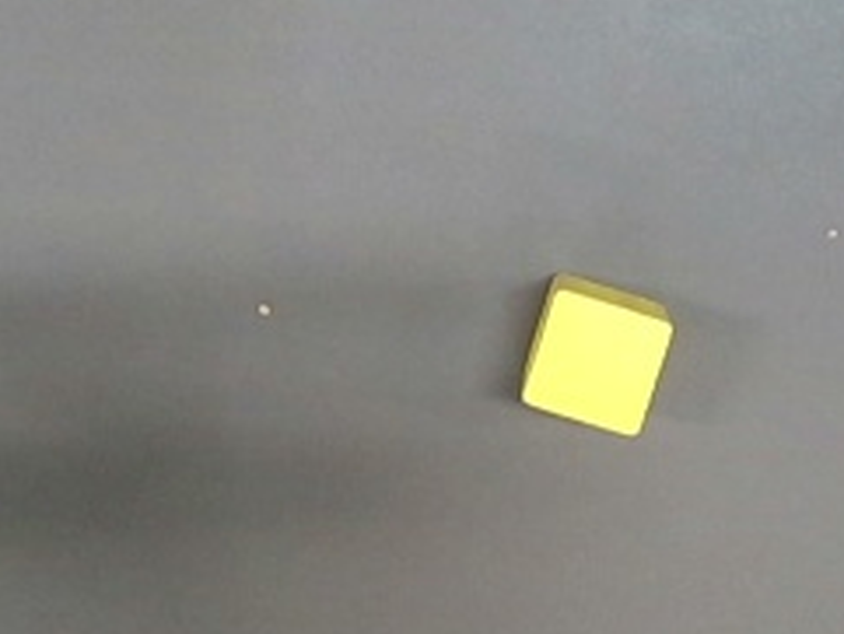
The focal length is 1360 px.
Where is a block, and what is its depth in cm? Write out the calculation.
Position in the image: (604, 352)
Edges: (529, 335), (663, 375)
Apparent span = sqrt((663 - 529)^2 + (375 - 335)^2) = 140 px
Real span ≈ 5.7 cm
Distance from the camera = focal length * real span / apparent span = 1360 * 5.7 / 140 = 55.4 cm
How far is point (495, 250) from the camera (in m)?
0.589
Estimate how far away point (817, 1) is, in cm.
56.7
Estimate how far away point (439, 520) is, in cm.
61.2
